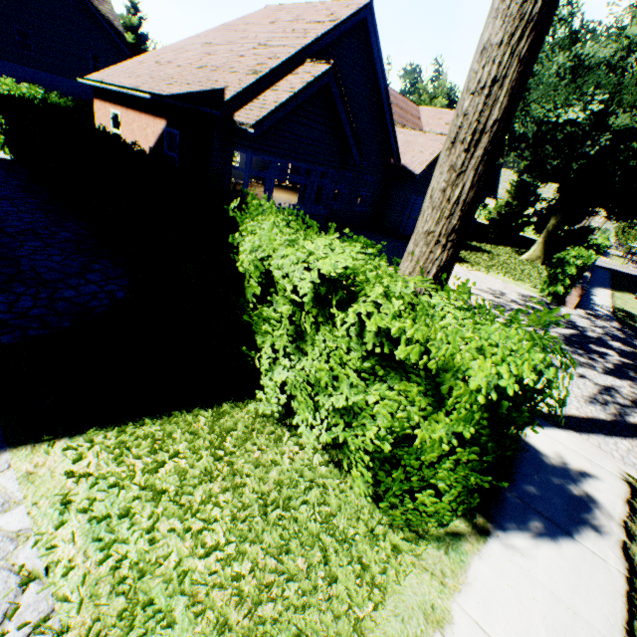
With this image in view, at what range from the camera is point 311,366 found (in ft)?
10.6

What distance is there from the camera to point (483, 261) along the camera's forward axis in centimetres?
1719

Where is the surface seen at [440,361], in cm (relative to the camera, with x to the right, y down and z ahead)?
(87, 31, 228)

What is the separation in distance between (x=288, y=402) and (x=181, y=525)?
181cm

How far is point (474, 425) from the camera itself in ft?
7.60

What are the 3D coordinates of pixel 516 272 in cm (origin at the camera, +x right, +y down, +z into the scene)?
(1009, -236, 1627)

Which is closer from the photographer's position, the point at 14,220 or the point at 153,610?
the point at 153,610

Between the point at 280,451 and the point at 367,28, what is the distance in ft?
46.2

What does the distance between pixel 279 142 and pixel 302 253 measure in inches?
328

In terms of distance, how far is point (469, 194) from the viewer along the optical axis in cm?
311

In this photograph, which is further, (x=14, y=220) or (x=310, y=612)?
(x=14, y=220)

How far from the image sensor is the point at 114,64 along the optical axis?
30.2m

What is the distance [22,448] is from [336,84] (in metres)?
11.2

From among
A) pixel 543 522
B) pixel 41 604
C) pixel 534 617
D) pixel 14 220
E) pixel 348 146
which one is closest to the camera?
pixel 41 604

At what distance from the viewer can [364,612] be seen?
2.51 metres

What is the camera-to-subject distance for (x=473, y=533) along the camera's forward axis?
10.5ft

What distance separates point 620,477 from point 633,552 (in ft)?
4.42

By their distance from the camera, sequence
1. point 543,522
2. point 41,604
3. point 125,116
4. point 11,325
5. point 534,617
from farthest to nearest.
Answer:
point 125,116 → point 11,325 → point 543,522 → point 534,617 → point 41,604

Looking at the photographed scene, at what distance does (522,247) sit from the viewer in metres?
28.1

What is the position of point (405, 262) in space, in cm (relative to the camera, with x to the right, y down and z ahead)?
(99, -64, 361)

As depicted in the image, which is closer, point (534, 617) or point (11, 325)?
point (534, 617)

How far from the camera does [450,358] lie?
2549 millimetres

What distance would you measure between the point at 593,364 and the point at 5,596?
10.8 metres
